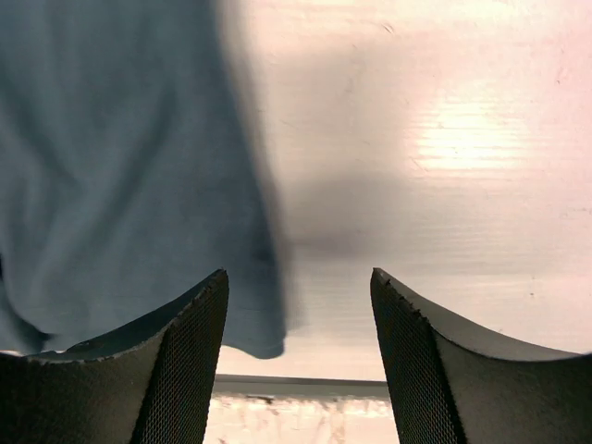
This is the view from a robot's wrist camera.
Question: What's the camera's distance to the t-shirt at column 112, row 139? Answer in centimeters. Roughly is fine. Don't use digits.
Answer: Fifteen centimetres

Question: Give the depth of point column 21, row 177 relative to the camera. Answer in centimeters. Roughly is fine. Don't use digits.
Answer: Seventeen centimetres

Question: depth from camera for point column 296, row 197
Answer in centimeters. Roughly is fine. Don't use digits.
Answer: Sixteen centimetres

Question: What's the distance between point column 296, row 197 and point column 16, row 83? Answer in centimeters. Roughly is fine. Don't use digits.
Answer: Twelve centimetres

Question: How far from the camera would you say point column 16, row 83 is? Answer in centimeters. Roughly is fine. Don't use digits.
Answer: Fifteen centimetres

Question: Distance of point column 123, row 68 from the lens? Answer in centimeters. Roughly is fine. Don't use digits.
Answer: Fourteen centimetres

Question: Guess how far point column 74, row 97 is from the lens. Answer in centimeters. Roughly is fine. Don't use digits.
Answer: Fifteen centimetres

